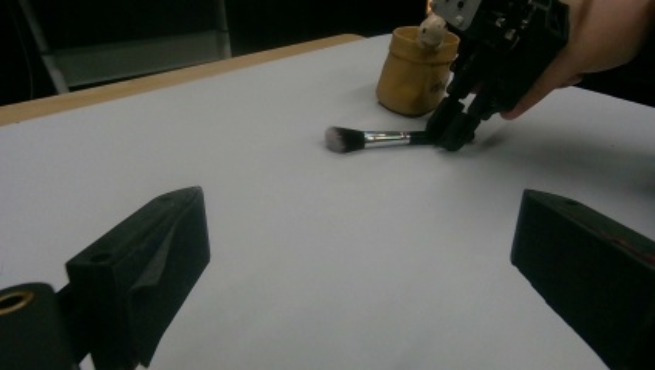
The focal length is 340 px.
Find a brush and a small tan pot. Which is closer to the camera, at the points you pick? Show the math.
Brush: at (346, 141), depth ≈ 30.5 cm
Small tan pot: at (414, 74), depth ≈ 34.8 cm
Comparison: 30.5 < 34.8
Answer: brush
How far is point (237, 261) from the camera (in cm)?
20.4
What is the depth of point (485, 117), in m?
0.292
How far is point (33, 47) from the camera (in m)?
1.239
